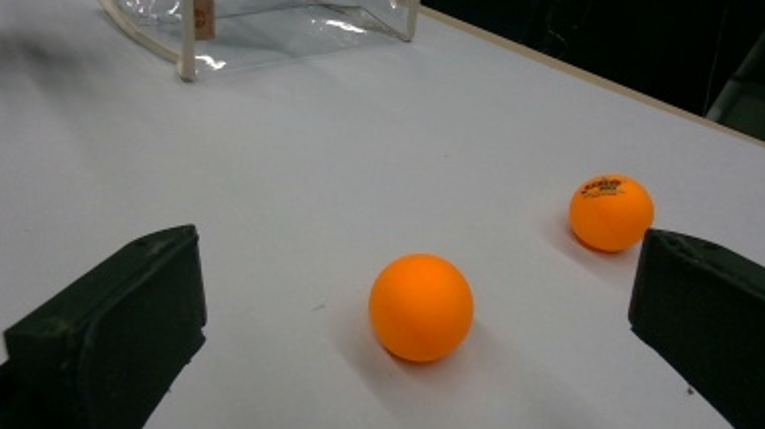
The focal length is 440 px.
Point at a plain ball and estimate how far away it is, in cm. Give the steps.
Location: (419, 307)
Edges: (421, 254), (421, 363)
Size in pixels = 363 - 254 = 109 px
Actual size ~ 3.9 cm
Distance from the camera = focal length * actual size / size in pixels = 440 * 3.9 / 109 = 15.7 cm
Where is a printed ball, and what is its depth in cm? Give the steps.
Location: (613, 212)
Edges: (580, 242), (639, 184)
Size in pixels = sqrt((639 - 580)**2 + (242 - 184)**2) = 83 px
Actual size ~ 4.0 cm
Distance from the camera = focal length * actual size / size in pixels = 440 * 4.0 / 83 = 21.2 cm
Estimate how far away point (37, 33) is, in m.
0.378
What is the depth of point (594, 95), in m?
0.411
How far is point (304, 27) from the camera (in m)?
0.468
